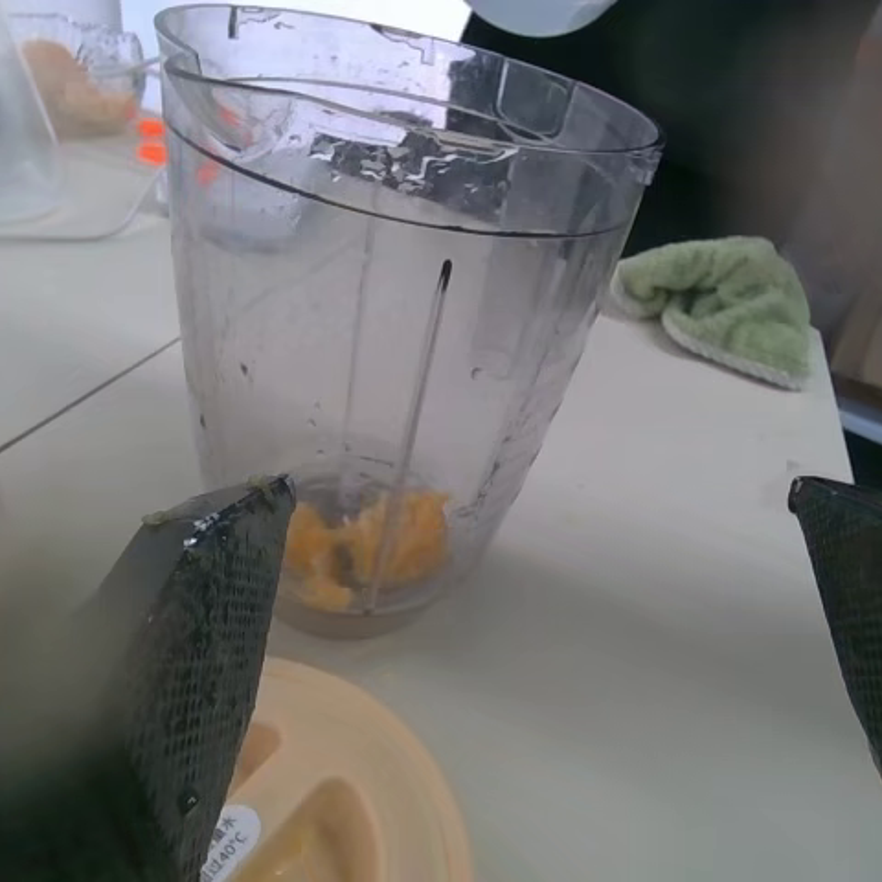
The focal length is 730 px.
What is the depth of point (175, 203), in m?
0.180
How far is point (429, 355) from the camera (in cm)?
17.3
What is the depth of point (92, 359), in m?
0.342
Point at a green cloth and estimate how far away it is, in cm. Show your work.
Pixel: (728, 298)
Edge pixels: (700, 355), (742, 238)
Apparent size = sqrt((742 - 700)**2 + (355 - 238)**2) = 124 px
Real size ~ 8.5 cm
Distance from the camera = focal length * real size / apparent size = 730 * 8.5 / 124 = 50.0 cm
